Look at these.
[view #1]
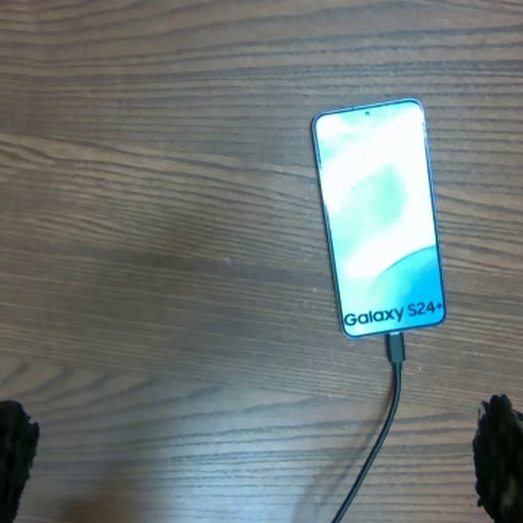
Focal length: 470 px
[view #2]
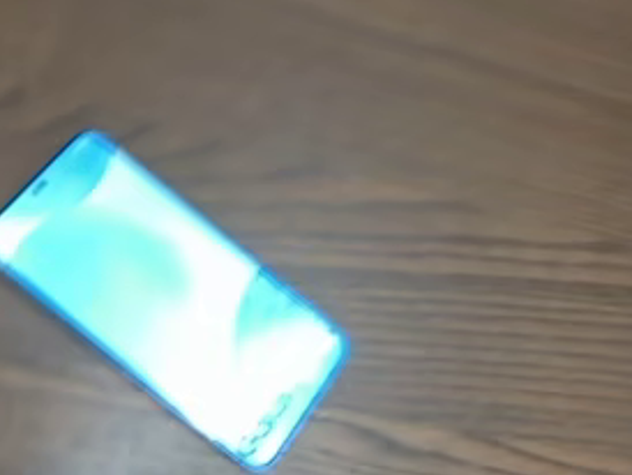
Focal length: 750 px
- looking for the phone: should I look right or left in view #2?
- Left.
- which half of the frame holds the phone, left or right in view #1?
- Right.
